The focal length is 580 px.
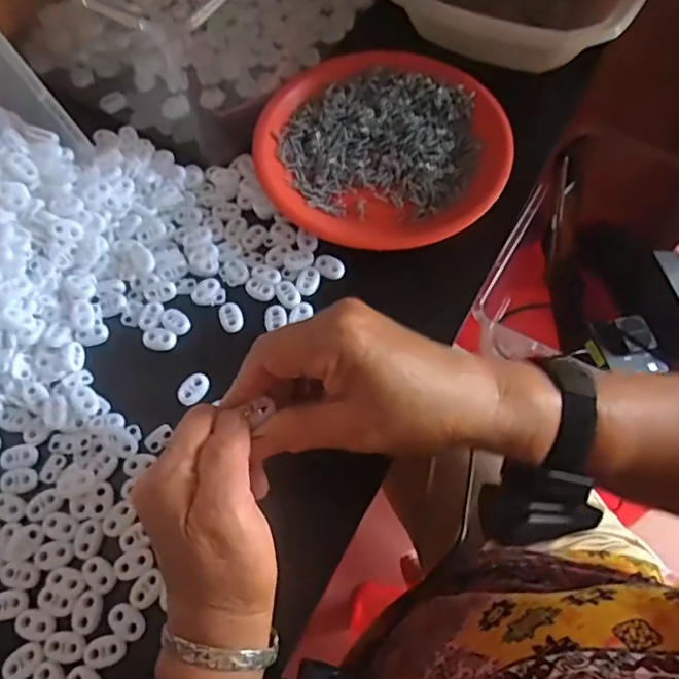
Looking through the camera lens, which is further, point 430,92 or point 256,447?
point 430,92

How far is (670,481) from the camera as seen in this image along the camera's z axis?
1.002ft

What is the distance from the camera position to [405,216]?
0.439 meters

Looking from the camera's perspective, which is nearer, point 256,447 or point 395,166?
point 256,447

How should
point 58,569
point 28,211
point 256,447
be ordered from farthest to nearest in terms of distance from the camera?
point 28,211 → point 58,569 → point 256,447

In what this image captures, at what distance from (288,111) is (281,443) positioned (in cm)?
29.7

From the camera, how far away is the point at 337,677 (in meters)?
0.271

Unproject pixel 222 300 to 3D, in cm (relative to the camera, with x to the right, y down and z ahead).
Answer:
(-8.4, -2.8, 41.4)

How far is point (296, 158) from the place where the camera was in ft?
1.502

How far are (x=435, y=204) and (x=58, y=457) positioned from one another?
0.320 meters

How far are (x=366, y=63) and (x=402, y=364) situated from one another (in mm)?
323

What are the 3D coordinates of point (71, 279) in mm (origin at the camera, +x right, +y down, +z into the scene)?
(-189, -43, 407)

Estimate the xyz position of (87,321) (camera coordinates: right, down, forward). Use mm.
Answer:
(-174, -12, 399)

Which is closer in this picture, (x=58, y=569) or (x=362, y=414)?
(x=362, y=414)

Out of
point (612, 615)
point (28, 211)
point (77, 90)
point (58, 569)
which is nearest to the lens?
point (612, 615)

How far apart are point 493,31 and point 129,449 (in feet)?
1.367

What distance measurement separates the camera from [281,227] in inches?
17.19

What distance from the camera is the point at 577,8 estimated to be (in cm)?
52.6

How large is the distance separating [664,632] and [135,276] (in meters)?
0.370

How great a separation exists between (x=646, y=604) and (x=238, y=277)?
1.023ft

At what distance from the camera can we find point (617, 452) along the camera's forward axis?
29.8cm

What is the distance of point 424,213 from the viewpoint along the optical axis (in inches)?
17.24

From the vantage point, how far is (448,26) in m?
0.472
